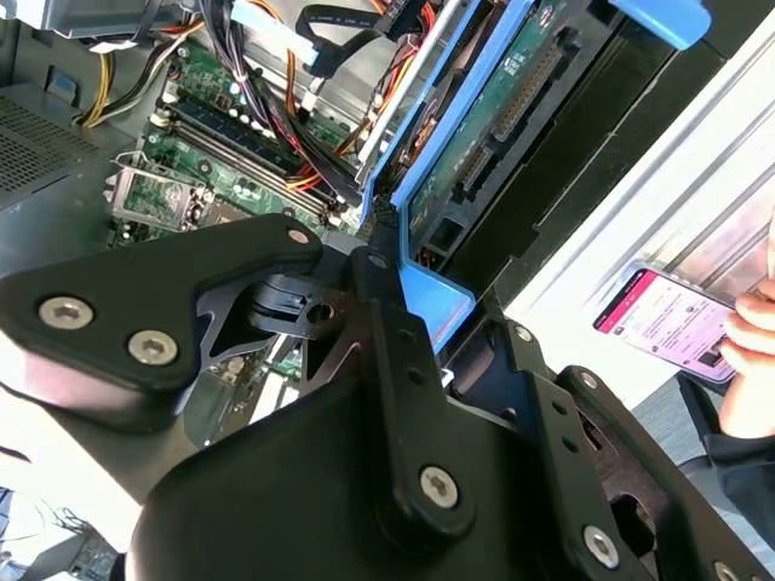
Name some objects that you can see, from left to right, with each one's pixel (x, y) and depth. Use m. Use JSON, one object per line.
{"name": "green motherboard", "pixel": [181, 185], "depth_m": 0.389}
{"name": "green circuit board", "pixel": [197, 73], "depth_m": 0.350}

